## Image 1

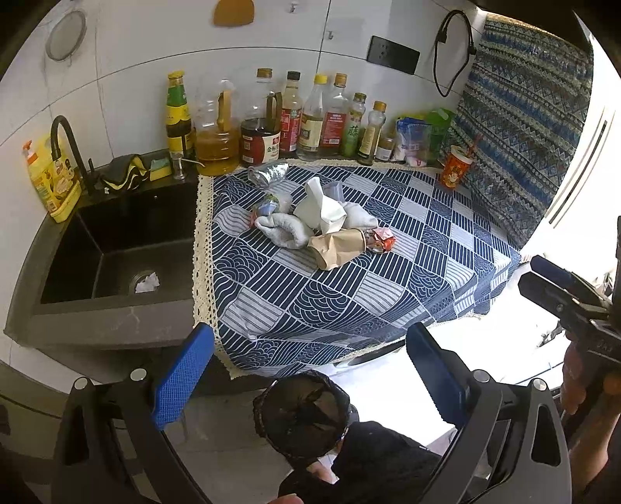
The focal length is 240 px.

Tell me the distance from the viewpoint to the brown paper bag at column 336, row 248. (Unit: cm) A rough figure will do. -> 39
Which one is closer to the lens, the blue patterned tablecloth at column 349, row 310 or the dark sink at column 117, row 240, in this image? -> blue patterned tablecloth
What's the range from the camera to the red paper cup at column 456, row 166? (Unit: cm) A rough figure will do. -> 62
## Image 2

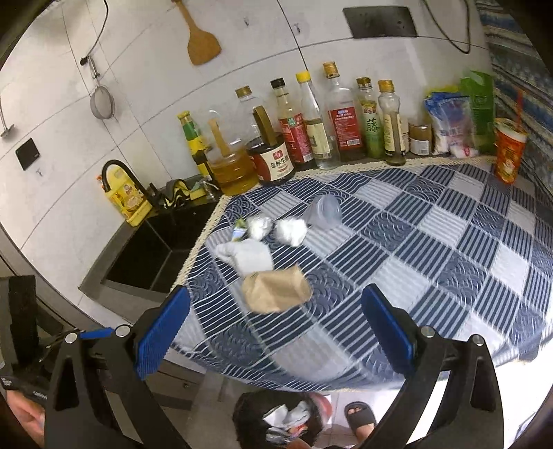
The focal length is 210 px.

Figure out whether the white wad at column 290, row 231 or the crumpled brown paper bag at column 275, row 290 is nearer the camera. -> crumpled brown paper bag
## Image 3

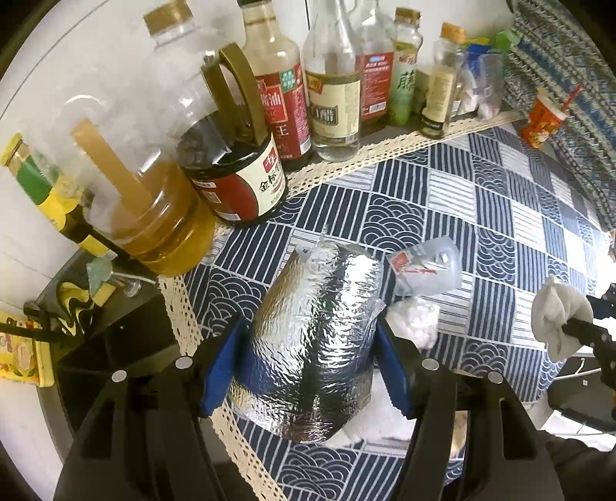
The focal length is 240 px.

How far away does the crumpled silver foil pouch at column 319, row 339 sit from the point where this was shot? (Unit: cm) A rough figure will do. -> 8
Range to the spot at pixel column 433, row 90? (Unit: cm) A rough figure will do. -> 24
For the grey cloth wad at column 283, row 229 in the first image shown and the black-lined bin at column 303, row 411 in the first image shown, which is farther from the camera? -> black-lined bin
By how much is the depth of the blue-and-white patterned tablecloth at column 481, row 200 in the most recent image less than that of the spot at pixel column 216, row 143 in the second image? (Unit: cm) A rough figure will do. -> 23
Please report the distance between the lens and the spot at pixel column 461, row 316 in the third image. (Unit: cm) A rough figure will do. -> 22
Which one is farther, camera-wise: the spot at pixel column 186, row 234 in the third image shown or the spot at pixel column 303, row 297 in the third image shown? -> spot at pixel column 186, row 234 in the third image shown
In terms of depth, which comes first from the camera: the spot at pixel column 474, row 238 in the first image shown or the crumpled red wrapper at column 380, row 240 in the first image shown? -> crumpled red wrapper at column 380, row 240 in the first image shown
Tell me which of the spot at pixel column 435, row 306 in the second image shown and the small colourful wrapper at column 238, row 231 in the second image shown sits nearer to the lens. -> spot at pixel column 435, row 306 in the second image shown
